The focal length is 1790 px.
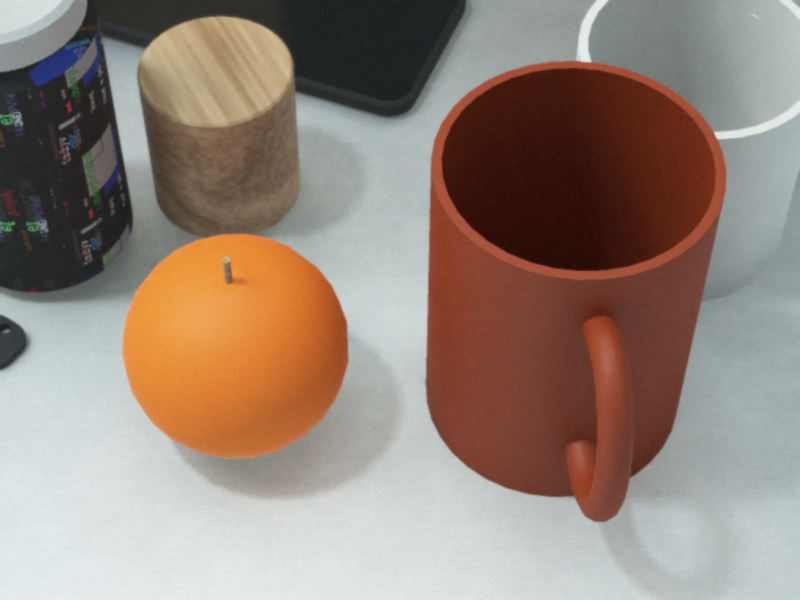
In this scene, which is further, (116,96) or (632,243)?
(116,96)

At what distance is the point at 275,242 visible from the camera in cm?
56.2

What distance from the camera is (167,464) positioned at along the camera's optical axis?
57.6cm

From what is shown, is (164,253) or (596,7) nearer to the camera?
(596,7)

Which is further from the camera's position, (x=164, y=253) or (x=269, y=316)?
(x=164, y=253)

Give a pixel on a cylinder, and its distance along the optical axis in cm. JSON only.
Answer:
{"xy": [221, 126], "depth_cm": 58.8}

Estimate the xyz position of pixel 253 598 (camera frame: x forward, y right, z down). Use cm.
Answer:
(54.6, -4.5, 9.1)

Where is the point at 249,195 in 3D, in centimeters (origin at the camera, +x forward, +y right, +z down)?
(61.8, -5.2, -3.6)

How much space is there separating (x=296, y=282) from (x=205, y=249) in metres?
0.031

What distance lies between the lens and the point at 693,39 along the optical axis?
24.50 inches

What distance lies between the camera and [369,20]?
692mm

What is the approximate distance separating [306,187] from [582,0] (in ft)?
0.478

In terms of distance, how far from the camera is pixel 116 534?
0.560 metres

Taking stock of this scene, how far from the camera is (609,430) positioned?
1.590 feet

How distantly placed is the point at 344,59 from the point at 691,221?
0.618ft

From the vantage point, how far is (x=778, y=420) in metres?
0.587

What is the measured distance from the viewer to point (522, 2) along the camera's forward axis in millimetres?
710

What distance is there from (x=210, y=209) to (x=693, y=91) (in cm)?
17.8
